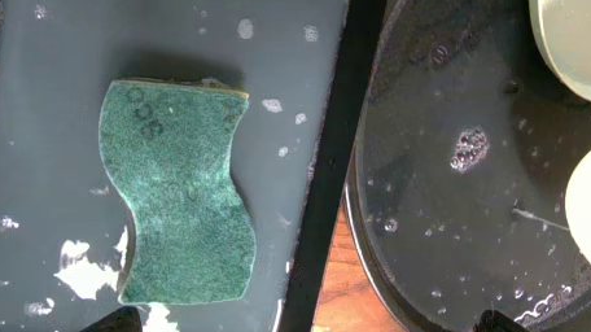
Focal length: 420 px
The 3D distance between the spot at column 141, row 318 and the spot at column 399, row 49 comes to twenty-two centimetres.
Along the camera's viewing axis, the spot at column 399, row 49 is twenty-six centimetres out.
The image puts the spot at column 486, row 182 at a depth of thirty centimetres.
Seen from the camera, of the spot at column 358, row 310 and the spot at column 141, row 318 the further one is the spot at column 358, row 310.
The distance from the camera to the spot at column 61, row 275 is twenty-three centimetres.
